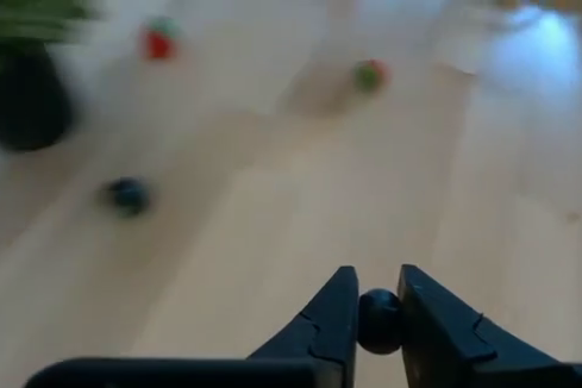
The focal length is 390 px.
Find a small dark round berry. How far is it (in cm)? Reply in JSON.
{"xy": [379, 321], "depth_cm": 9.2}
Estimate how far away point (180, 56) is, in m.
0.329
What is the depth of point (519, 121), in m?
0.339
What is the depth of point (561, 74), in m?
0.384
